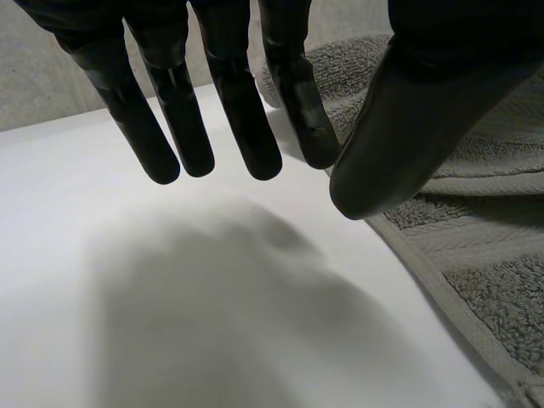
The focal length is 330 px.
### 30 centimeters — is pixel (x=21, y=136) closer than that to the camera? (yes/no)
No.

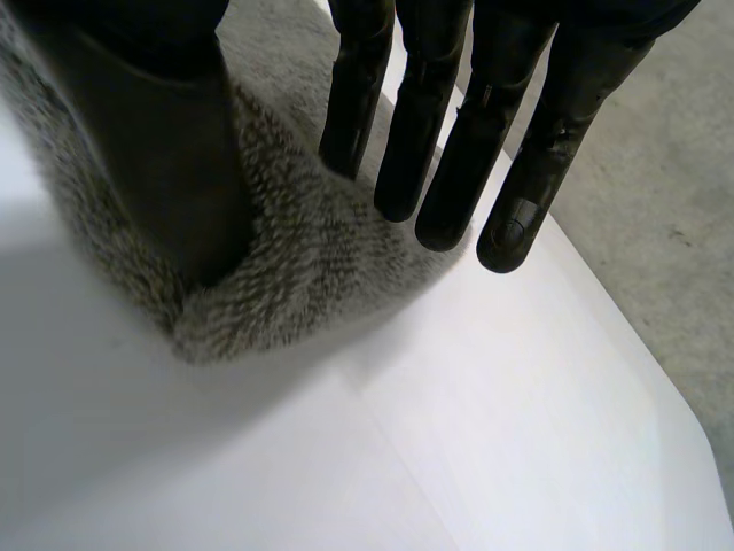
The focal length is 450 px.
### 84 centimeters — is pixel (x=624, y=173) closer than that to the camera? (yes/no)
Yes.

